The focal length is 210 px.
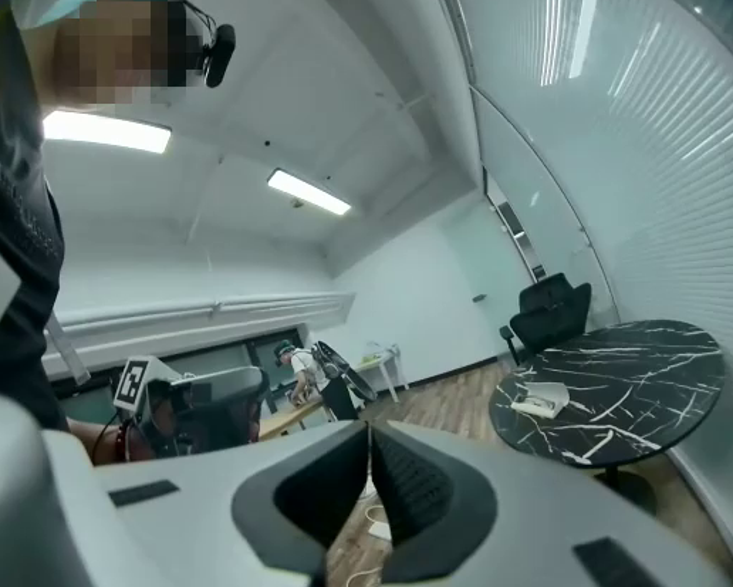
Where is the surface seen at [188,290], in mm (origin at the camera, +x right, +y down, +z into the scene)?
(-2046, -71, 2057)

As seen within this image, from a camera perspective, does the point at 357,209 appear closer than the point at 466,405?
No

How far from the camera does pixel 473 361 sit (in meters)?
2.938

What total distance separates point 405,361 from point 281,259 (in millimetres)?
2725

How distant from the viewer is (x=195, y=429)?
16.8cm

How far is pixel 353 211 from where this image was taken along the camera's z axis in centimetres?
374.0

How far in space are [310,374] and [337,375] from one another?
0.882 ft

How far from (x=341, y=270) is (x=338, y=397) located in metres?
2.717

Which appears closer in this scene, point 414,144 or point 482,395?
point 482,395

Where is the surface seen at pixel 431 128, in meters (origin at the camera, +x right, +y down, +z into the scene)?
(0.946, -2.464, 2.738)

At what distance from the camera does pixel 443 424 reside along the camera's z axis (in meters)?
1.874

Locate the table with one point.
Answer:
[631,367]

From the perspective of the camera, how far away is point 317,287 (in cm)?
388.5

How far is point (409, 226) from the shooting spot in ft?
11.582

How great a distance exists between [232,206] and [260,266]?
3.112 feet

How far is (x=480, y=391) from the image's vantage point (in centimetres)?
218.0

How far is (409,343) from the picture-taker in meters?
3.473

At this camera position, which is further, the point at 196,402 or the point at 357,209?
the point at 357,209
